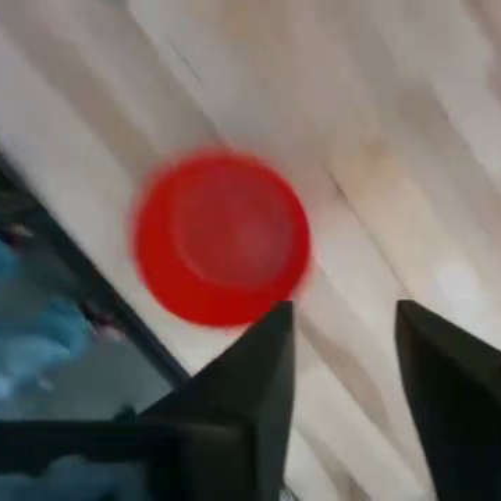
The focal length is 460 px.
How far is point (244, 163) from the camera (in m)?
0.314
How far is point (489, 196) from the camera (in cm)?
31.4
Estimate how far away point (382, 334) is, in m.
0.347
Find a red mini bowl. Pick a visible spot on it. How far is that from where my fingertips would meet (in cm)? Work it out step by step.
Where the fingertips would meet: pixel (356, 327), depth ≈ 10.9 cm
Red mini bowl: pixel (220, 237), depth ≈ 33.2 cm
Forward = object depth − fingertip depth = 33.2 − 10.9 = 22.3 cm
Right of the fingertips ≈ -7.8 cm
Down from the fingertips ≈ -2.8 cm
Total distance = √(forward² + right² + down²) = √(22.3² + (-7.8)² + (-2.8)²) = 23.8 cm
